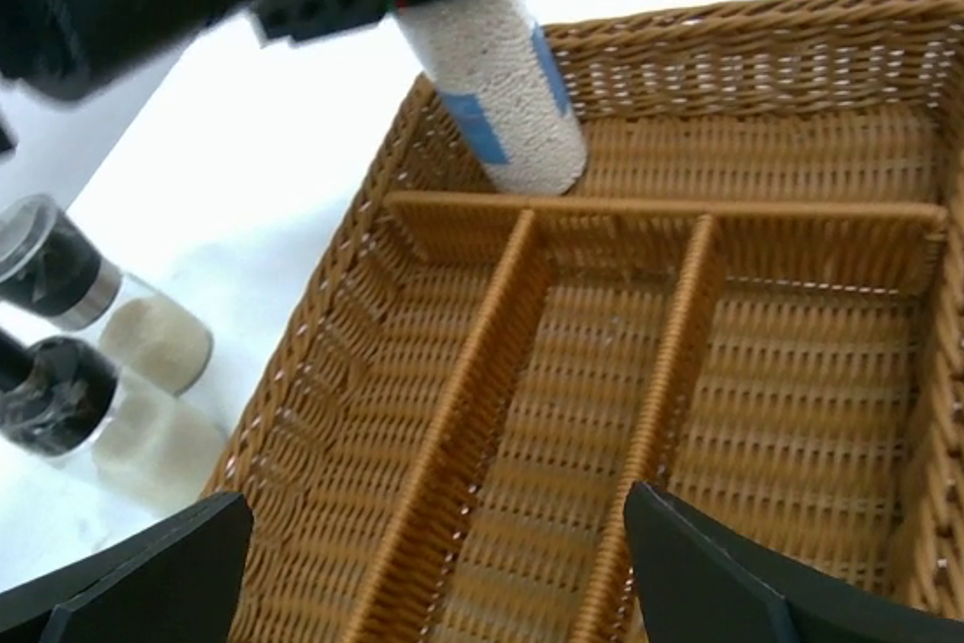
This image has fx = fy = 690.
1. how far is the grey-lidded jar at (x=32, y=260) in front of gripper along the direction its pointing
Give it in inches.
Estimated 8.2 inches.
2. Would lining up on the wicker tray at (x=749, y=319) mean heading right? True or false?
True.
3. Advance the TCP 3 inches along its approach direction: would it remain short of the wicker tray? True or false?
True.
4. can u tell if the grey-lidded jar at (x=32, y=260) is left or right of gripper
Confirmed: left.
